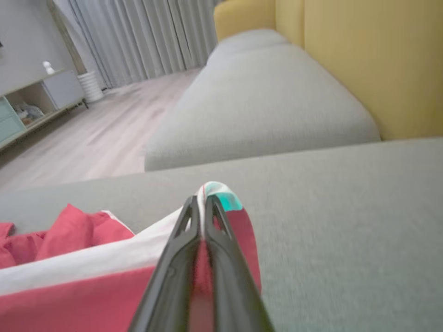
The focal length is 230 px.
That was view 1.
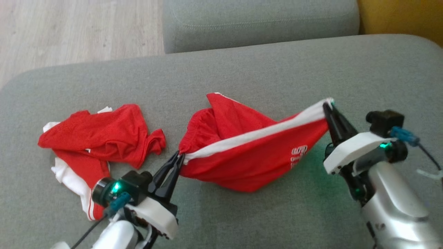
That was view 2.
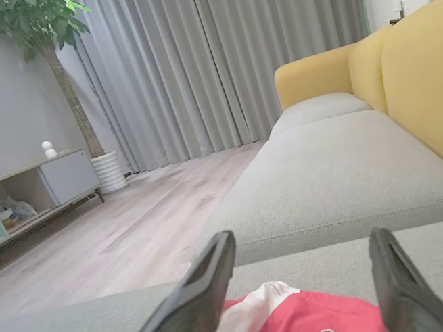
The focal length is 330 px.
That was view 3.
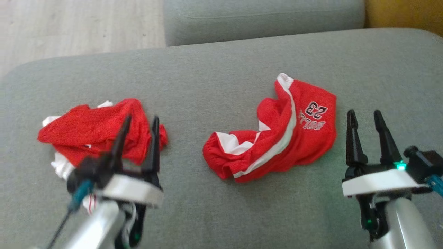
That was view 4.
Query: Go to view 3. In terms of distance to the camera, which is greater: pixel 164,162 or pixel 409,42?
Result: Pixel 164,162
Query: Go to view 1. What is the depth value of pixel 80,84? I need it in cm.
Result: Approximately 266.1 cm
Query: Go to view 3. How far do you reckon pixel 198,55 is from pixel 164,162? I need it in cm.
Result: Approximately 124.5 cm
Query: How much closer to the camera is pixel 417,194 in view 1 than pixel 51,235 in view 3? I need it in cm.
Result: 247.9 cm
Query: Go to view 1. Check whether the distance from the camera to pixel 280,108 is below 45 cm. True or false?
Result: False
